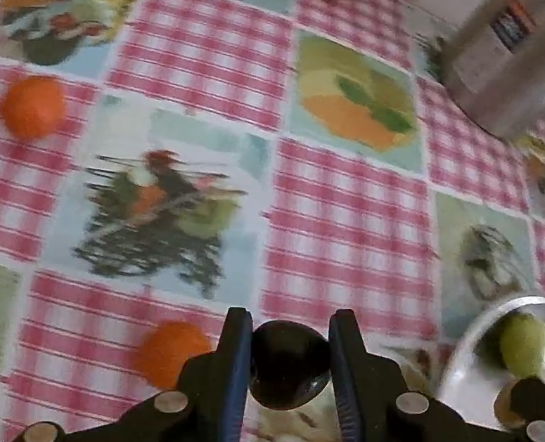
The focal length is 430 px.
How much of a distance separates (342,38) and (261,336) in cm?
30.3

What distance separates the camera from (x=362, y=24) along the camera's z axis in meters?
0.369

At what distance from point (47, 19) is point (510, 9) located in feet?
1.185

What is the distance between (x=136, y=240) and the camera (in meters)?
0.220

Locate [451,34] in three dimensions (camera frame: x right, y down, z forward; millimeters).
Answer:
(202, -212, 428)

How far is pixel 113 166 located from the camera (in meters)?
0.231

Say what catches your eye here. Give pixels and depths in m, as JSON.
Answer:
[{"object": "green fruit", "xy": [524, 341], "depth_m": 0.243}, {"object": "small black fruit", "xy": [289, 362], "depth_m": 0.113}]

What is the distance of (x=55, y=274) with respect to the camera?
0.198 m

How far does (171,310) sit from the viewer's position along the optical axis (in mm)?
211

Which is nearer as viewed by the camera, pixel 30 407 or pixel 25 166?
pixel 30 407

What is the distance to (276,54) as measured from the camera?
1.000 ft

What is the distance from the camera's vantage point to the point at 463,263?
11.38 inches

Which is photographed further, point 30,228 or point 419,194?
point 419,194

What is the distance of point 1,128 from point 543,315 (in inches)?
15.15

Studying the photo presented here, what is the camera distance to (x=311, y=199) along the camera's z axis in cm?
26.6

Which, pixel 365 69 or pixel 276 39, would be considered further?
pixel 365 69

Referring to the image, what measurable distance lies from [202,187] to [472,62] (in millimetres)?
268

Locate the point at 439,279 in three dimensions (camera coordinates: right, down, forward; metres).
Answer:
(0.113, 0.040, 0.276)
